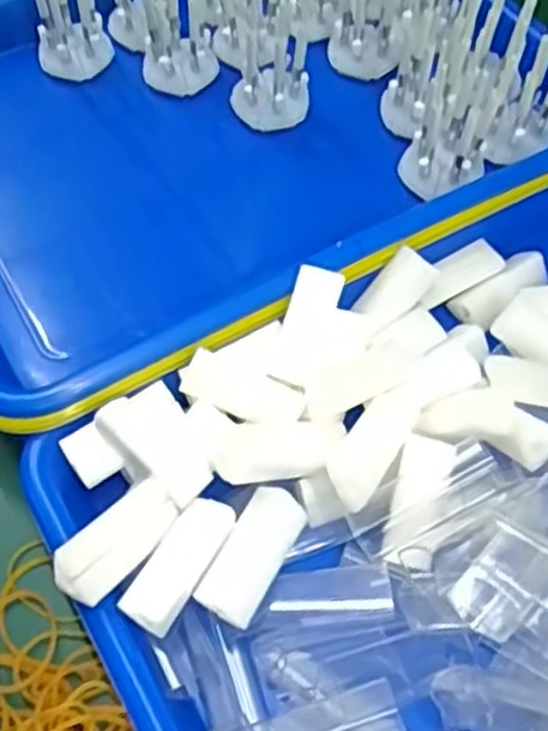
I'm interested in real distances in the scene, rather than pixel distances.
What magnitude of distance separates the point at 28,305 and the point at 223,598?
15.6 cm

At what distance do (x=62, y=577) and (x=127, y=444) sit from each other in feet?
0.169

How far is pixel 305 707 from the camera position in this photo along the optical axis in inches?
10.96

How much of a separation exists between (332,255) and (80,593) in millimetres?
163

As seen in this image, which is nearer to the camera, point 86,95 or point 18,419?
point 18,419

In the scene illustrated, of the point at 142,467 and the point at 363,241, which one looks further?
the point at 363,241

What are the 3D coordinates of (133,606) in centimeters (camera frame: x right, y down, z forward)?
(-4.6, 7.9, 27.5)

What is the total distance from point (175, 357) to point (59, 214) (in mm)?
120

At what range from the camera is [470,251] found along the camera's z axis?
1.223 feet

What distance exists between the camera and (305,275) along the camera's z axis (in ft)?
1.063

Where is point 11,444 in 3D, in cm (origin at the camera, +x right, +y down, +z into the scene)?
(-10.7, 3.2, 33.5)

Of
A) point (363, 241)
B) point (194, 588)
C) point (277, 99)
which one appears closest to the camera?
point (194, 588)

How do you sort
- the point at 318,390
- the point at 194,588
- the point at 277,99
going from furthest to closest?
1. the point at 277,99
2. the point at 318,390
3. the point at 194,588

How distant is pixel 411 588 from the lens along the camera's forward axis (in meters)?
0.288

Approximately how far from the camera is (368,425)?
303mm

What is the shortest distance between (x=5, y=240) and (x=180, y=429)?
0.136 meters

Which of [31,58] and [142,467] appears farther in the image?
[31,58]

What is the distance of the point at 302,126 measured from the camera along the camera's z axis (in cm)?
41.6

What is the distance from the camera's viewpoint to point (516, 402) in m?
0.310

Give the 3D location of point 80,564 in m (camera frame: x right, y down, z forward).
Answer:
(-0.062, 0.064, 0.269)

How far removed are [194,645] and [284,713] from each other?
0.036m

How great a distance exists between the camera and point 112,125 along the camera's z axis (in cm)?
43.5

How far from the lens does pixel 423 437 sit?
0.303 meters
